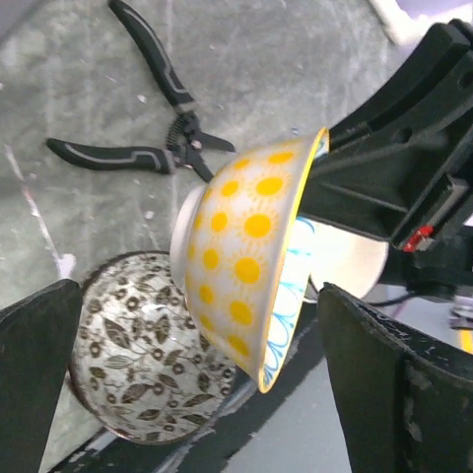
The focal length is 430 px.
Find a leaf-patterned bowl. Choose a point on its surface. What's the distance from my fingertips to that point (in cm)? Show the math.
Where the fingertips would meet: at (197, 289), depth ≈ 14.9 cm
Leaf-patterned bowl: at (150, 371), depth ≈ 30.2 cm
Forward = object depth - fingertip depth = 30.2 - 14.9 = 15.3 cm
Right of the fingertips ≈ -4.0 cm
Down from the fingertips ≈ 7.7 cm
Total distance = √(forward² + right² + down²) = √(15.3² + (-4.0)² + 7.7²) = 17.6 cm
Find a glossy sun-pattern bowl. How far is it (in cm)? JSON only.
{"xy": [240, 248], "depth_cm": 15.2}
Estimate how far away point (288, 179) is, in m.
0.15
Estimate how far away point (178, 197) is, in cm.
37.3
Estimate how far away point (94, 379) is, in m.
0.27
